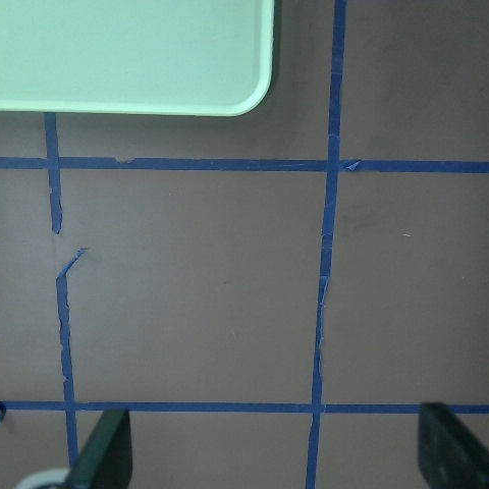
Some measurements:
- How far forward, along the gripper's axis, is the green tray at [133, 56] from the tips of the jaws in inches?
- 9.8 inches.
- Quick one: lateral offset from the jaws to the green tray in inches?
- Left 3.9 inches.
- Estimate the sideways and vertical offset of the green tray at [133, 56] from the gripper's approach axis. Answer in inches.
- Left 3.9 inches; up 7.4 inches.
